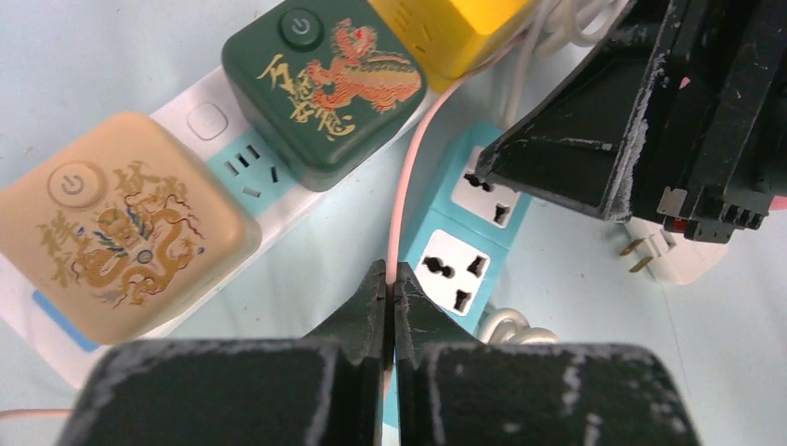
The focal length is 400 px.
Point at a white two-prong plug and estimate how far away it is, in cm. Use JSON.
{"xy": [678, 259], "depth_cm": 24.6}
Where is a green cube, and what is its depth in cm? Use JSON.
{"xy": [326, 74], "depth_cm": 13.6}
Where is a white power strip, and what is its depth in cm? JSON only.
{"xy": [200, 116], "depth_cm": 18.3}
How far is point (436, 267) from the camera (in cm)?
20.0
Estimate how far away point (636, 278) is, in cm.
25.7
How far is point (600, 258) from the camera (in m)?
0.252
